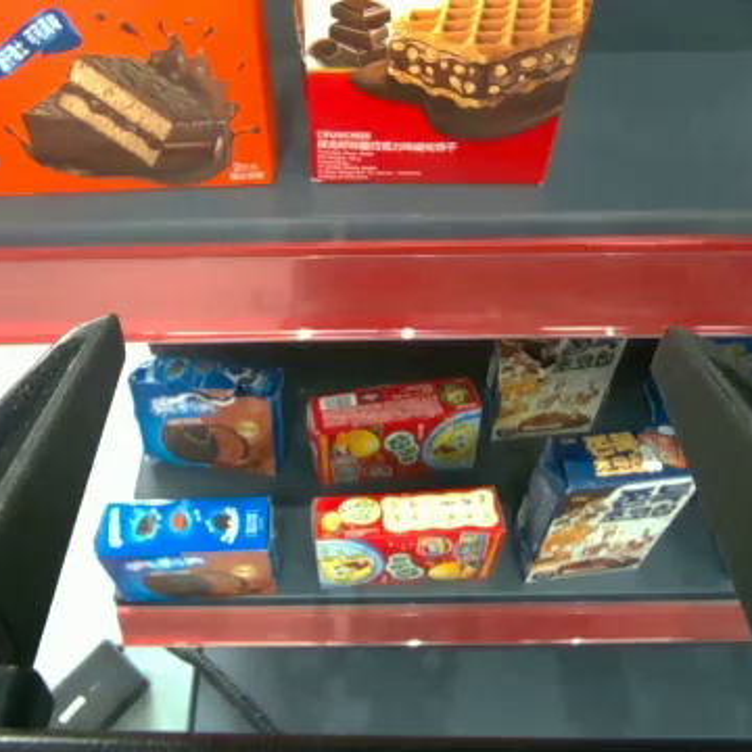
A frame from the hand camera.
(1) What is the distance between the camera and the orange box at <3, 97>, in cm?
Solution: 23.7 cm
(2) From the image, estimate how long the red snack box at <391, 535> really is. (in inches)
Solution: 5.6 in
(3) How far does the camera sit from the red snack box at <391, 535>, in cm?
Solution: 52.9 cm
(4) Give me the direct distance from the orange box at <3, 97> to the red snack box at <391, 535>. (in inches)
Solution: 15.5 in
